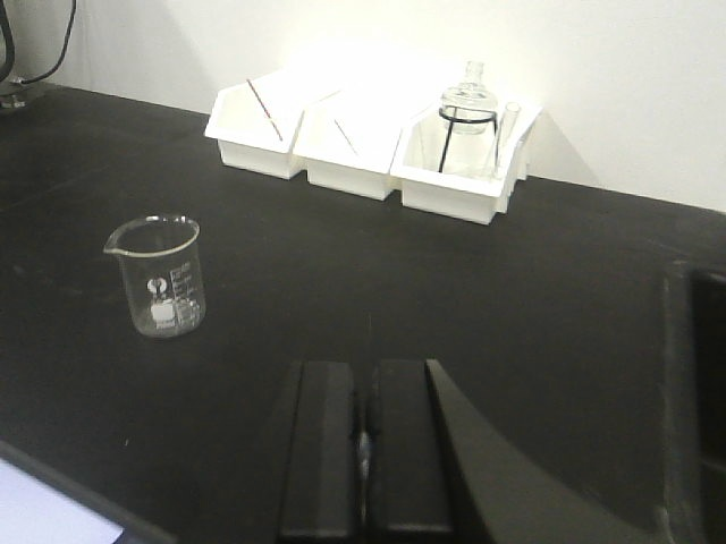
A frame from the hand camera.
Operator: i need the depth for the surface at (641, 107)
(Unit: millimetres) Format: JSON
Robot: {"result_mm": 787}
Operator: Give a pixel on the worktop, and its distance along the optical axis in millimetres. Format: JSON
Robot: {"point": [342, 261], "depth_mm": 655}
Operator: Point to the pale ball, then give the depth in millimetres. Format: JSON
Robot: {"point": null, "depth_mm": null}
